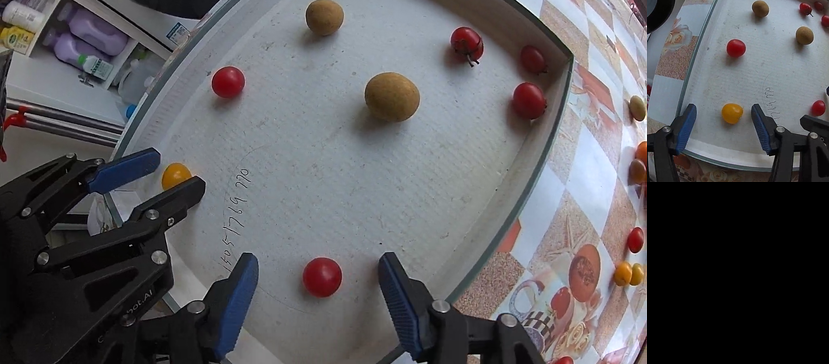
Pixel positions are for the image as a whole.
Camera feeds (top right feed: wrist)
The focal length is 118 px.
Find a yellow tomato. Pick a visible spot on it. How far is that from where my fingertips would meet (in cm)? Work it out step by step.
Where the fingertips would meet: pixel (723, 106), depth ≈ 13.1 cm
Yellow tomato: pixel (732, 113), depth ≈ 11.2 cm
Forward = object depth − fingertip depth = 11.2 − 13.1 = -1.9 cm
Right of the fingertips ≈ 0.9 cm
Down from the fingertips ≈ 0.2 cm
Total distance = √(forward² + right² + down²) = √((-1.9)² + 0.9² + 0.2²) = 2.1 cm
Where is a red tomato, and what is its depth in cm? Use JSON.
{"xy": [736, 48], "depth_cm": 12.6}
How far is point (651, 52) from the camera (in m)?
0.768
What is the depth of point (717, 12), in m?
0.146
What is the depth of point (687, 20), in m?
0.165
